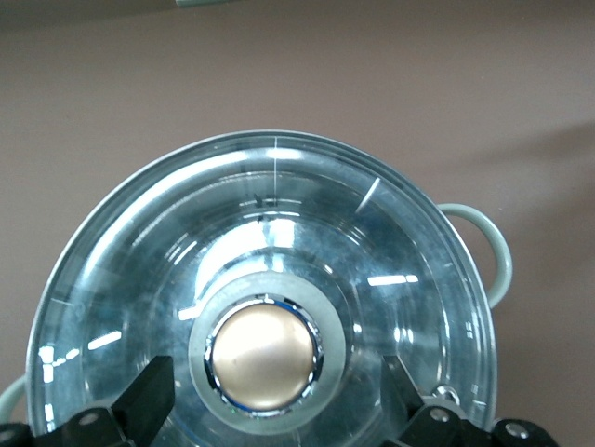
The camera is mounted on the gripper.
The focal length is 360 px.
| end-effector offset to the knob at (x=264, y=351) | 0.5 centimetres to the left, 1.2 centimetres up and 1.3 centimetres back |
